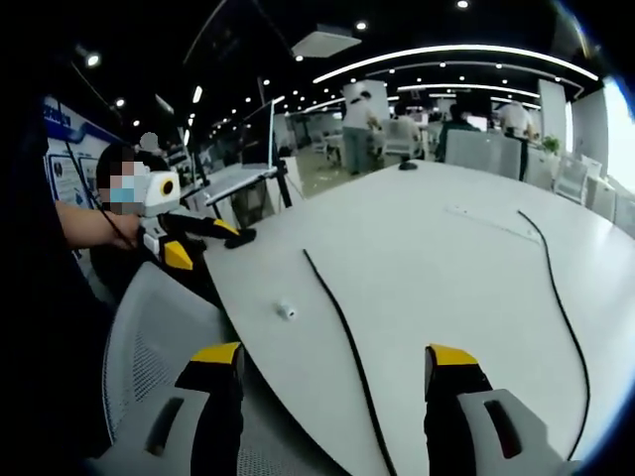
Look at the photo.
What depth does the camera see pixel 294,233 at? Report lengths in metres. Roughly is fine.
0.55 metres
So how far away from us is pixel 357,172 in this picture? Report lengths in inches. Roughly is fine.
137 inches
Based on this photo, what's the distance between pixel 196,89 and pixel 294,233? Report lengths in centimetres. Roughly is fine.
427 centimetres
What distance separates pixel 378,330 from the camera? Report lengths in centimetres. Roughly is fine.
26 centimetres
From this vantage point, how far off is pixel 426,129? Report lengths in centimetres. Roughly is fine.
280 centimetres
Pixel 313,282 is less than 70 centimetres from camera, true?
yes
